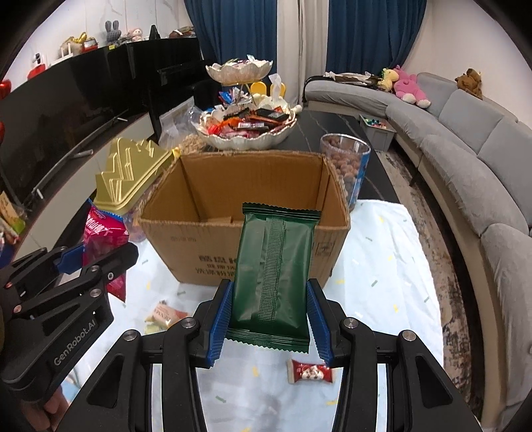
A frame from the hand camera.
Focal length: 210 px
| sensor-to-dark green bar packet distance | 11.9 cm. |
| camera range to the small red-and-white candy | 20.5 cm. |
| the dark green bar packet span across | 4.3 cm. |
